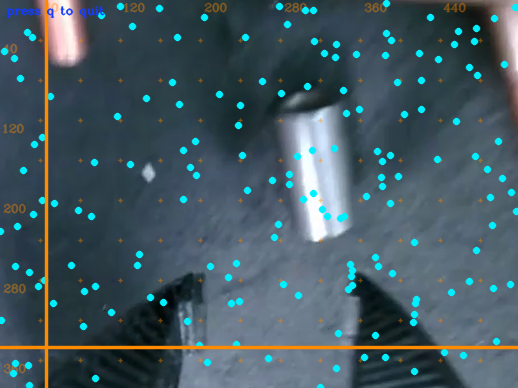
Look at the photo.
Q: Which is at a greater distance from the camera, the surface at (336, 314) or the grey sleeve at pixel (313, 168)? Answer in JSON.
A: {"answer": "surface at (336, 314)"}
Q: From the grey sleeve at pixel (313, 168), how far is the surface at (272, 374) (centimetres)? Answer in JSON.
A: {"answer_cm": 9.5}
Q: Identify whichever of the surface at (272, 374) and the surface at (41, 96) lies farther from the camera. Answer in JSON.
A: {"answer": "surface at (272, 374)"}
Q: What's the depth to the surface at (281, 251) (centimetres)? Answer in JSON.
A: {"answer_cm": 15.6}
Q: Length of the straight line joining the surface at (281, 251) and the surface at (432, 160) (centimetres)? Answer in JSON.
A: {"answer_cm": 5.1}
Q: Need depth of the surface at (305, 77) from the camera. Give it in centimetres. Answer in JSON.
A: {"answer_cm": 12.8}
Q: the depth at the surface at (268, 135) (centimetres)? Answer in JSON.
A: {"answer_cm": 13.7}
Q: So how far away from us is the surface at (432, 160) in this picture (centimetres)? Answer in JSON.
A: {"answer_cm": 13.7}
